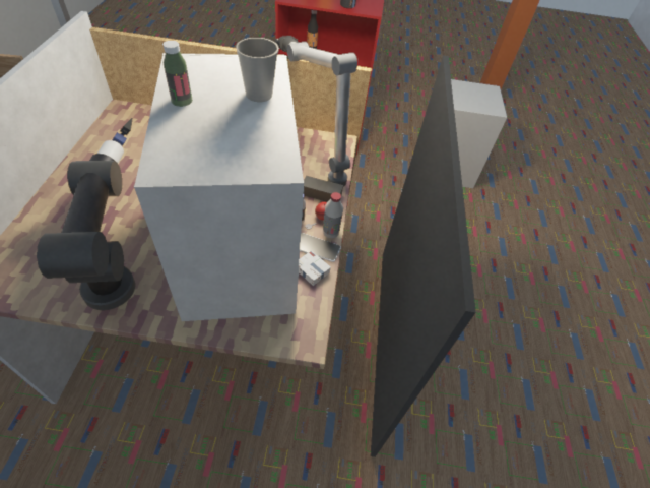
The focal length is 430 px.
lens-to-block @ (x=320, y=188) distance (metres) ... 1.49
sensor-to-spot at pixel (x=75, y=134) distance (metres) ... 1.59
depth of the bottle @ (x=177, y=74) (metres) ... 0.90
sensor-to-box @ (x=313, y=267) distance (metres) ... 1.30
the spot at pixel (x=185, y=141)/the spot at pixel (x=196, y=343) closer to camera ... spot at pixel (x=185, y=141)
viewer distance to the spot at pixel (x=94, y=305) (metres) ... 1.16
real distance the bottle @ (x=177, y=74) to the box @ (x=313, y=267) (metres) ... 0.64
camera-to-spot at pixel (x=129, y=279) distance (metres) ... 1.21
